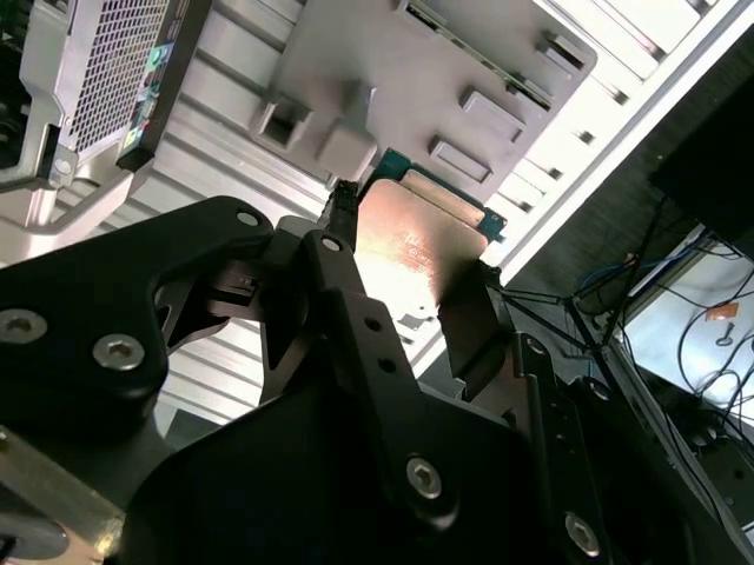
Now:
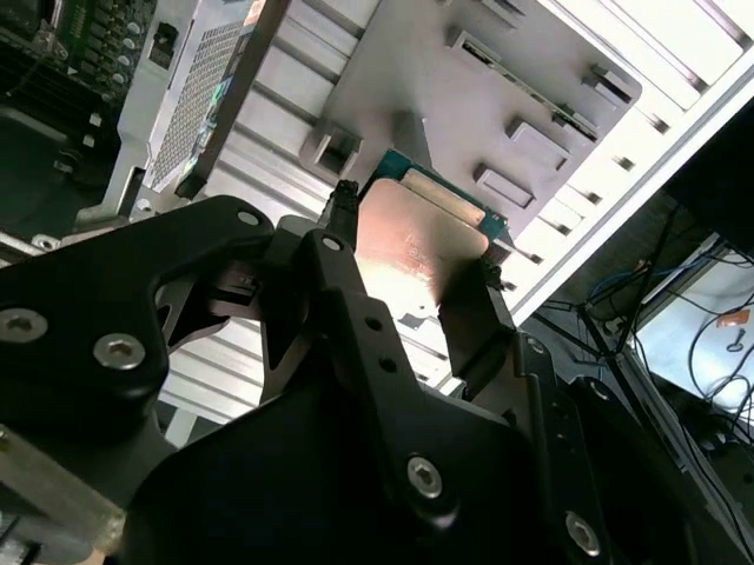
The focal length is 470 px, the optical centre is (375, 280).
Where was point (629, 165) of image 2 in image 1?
[590, 138]
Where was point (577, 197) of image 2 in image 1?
[537, 172]
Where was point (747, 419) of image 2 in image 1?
[738, 415]
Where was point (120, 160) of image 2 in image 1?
[32, 117]
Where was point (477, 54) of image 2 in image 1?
[422, 18]
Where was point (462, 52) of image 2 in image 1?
[406, 16]
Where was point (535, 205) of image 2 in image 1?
[492, 179]
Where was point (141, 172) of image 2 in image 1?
[56, 130]
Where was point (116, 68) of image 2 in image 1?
hidden
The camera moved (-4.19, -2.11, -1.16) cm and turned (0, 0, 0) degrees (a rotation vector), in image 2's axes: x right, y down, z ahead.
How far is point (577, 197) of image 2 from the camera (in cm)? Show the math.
Same point in image 1: (537, 172)
Lens distortion: small
Corrected for the turn = (537, 172) rotated by (0, 0, 0) degrees = (537, 172)
Shift in x = 537 - 577 = -40 px
Pixels from centre = 537 - 375 = 162 px
Depth = (focal length * move right - pixels from centre * move ahead) / shift = (470 * (-4.19) - 162 * (-1.16)) / (-40) = (-1969.3 - (-187.92)) / (-40) = -1781.38 / (-40) = 44.5 cm
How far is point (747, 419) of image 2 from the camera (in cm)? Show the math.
Same point in image 1: (738, 415)
Lens distortion: small
Corrected for the turn = (738, 415) rotated by (0, 0, 0) degrees = (738, 415)
Shift in x = 738 - 747 = -9 px, too small to triangulate
Depth by eye ≈ 165.6 cm
